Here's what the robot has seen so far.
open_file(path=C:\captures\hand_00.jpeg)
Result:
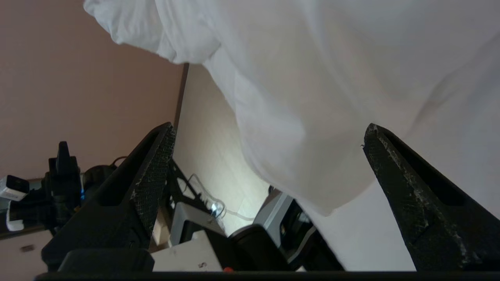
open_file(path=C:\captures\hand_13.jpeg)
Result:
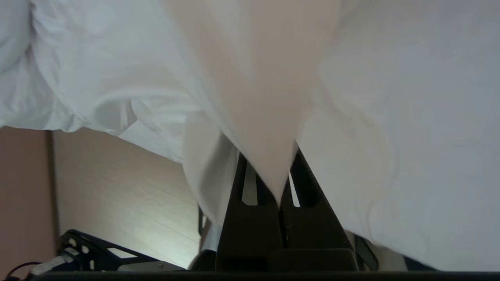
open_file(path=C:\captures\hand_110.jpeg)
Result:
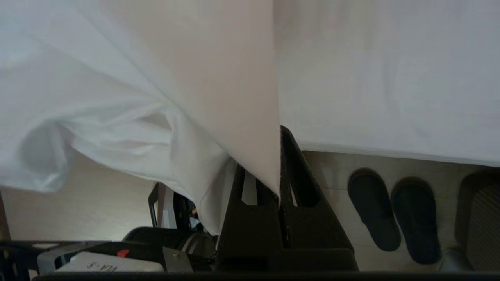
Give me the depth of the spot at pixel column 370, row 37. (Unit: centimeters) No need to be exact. 26
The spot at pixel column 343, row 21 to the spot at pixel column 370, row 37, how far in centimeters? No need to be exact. 3
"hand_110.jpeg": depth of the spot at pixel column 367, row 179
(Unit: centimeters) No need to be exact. 85
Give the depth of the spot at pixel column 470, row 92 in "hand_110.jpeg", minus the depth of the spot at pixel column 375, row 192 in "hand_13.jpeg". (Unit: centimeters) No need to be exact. -6
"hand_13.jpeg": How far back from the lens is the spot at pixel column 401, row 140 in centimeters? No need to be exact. 28
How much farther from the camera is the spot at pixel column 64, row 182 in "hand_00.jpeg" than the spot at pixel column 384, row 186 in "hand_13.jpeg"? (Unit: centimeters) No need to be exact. 25
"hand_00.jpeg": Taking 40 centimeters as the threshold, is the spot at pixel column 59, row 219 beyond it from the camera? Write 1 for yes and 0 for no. 1
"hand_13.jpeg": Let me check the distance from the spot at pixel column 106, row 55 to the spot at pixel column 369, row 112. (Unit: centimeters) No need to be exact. 39
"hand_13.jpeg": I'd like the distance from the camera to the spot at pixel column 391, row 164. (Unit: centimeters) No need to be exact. 29
